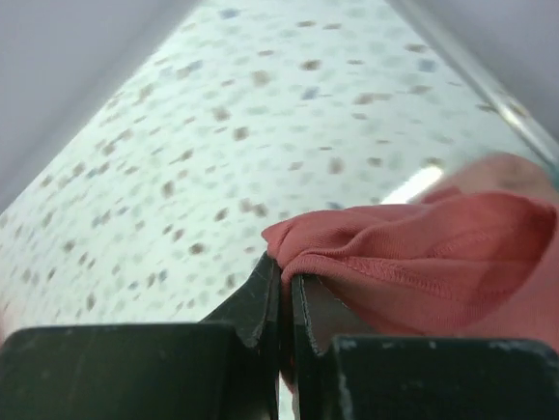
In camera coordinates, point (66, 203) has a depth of six hundred forty-nine millimetres.
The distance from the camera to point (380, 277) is one hundred twenty-seven millimetres.
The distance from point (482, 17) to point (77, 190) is six hundred twenty-seven millimetres.
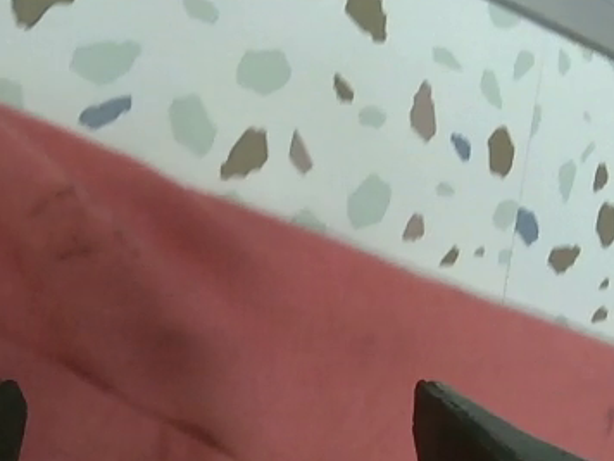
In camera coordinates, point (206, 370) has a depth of two hundred millimetres.
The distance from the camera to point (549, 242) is two hundred eighty-six millimetres.
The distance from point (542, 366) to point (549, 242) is fifty-one millimetres.
